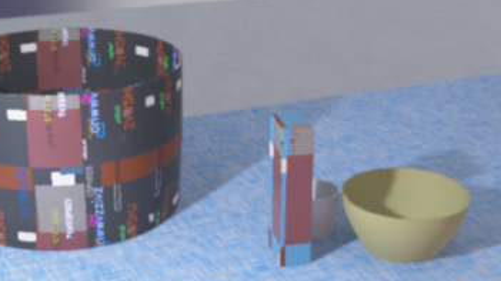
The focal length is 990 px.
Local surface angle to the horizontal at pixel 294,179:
90°
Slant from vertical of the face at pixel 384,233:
20°
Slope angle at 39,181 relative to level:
88°
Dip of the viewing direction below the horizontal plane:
21°
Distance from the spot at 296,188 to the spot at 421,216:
16.0 cm
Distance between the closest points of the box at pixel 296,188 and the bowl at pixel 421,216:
3.5 cm
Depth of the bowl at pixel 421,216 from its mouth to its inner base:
5.0 cm
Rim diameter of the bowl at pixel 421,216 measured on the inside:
11.5 cm
